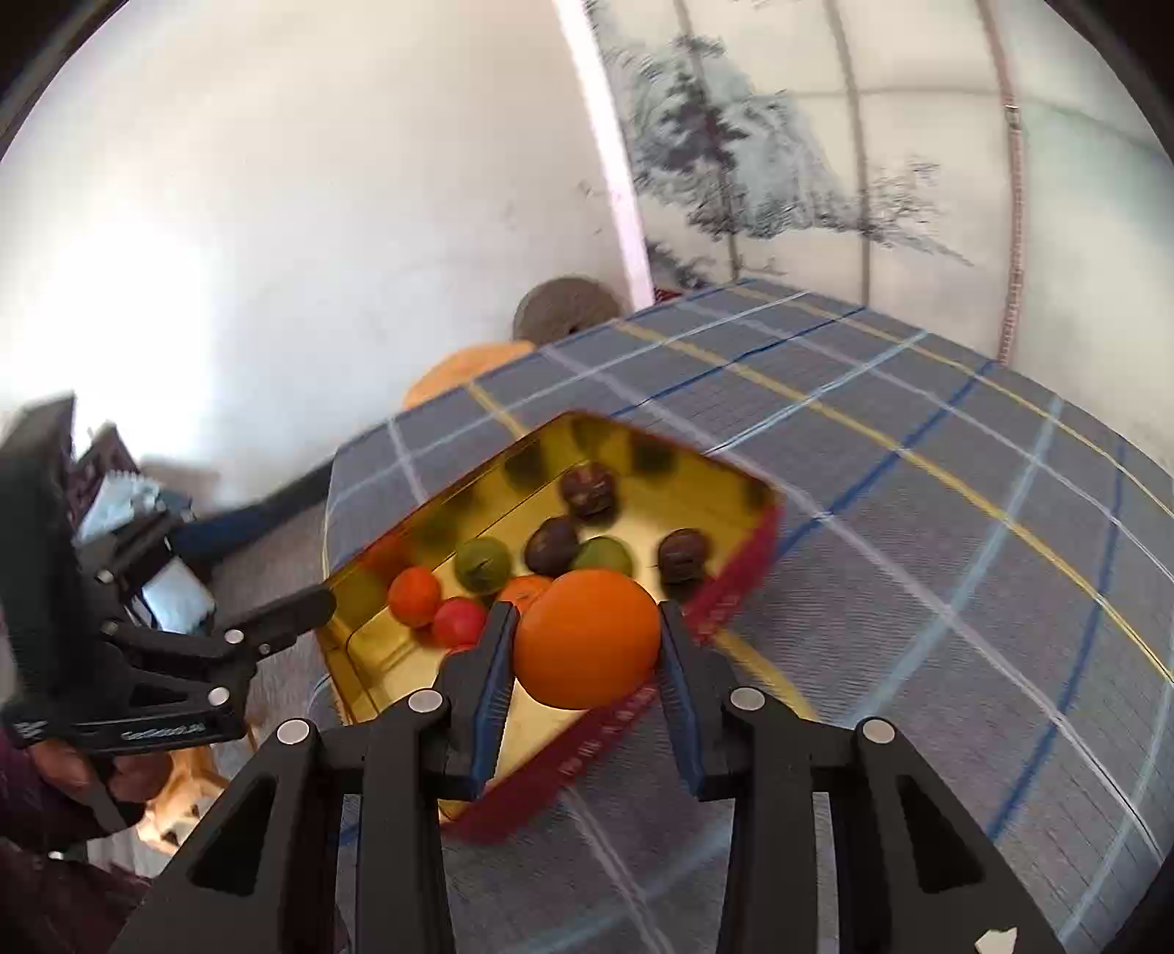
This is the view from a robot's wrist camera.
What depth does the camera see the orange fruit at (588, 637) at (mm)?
97
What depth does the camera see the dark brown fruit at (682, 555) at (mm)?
235
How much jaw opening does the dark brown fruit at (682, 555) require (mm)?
29
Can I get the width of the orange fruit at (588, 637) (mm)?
34
